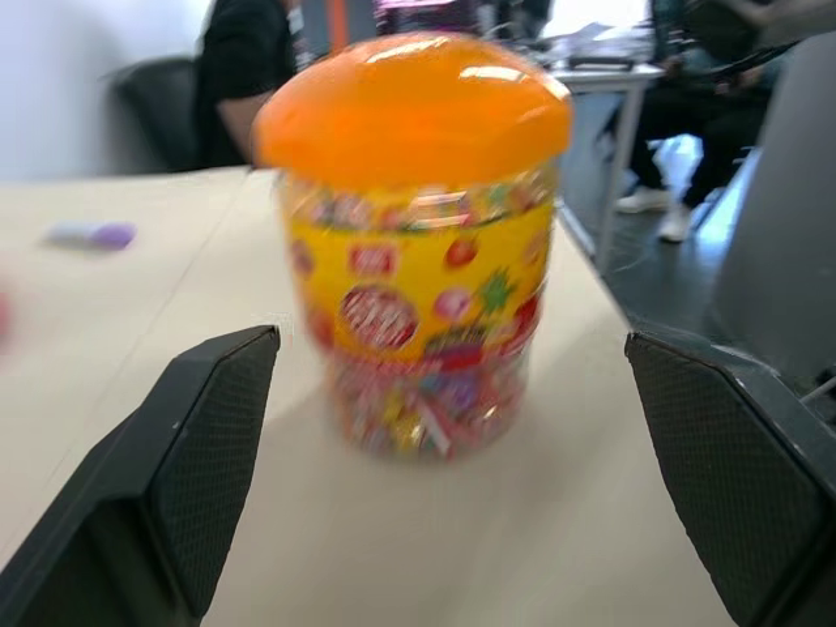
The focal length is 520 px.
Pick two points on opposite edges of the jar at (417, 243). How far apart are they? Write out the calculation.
True size ≈ 11.1 cm
Endpoints: (282, 221), (546, 264)
Size in pixels = √((546 − 282)² + (264 − 221)²) = 267 px
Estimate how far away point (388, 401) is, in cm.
24.1
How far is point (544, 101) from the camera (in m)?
0.178
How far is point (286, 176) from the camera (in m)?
0.195
